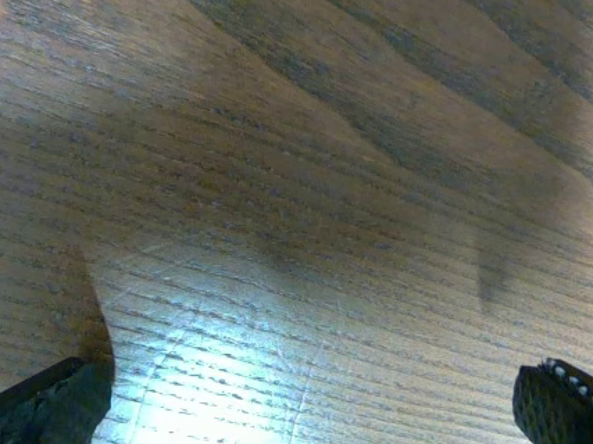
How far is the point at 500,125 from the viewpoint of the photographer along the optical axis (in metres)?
0.10

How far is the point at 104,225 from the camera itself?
0.09 meters

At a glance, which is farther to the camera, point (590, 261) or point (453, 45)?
point (590, 261)

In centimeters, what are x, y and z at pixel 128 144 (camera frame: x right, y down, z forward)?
(-3.3, -1.5, 9.0)

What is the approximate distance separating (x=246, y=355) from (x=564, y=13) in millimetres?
106

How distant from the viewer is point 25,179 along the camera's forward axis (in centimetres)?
8.8

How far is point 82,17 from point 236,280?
0.06m

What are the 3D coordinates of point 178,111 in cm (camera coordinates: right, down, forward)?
(-2.3, -2.2, 9.0)

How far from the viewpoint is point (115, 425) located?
10.3 cm

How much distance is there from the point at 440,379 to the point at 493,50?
0.268ft

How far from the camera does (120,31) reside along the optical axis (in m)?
0.09

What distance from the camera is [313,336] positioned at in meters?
0.11

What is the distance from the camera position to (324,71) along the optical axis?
9.3 centimetres

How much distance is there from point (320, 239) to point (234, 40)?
0.04 m

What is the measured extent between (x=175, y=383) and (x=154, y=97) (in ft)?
0.20

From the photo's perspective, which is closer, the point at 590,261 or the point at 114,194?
the point at 114,194

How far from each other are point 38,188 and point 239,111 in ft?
0.14

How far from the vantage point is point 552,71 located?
0.10m

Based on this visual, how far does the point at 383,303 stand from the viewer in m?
0.11

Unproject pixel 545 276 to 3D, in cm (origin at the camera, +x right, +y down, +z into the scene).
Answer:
(6.5, 1.4, 11.4)

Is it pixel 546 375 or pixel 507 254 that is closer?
pixel 546 375
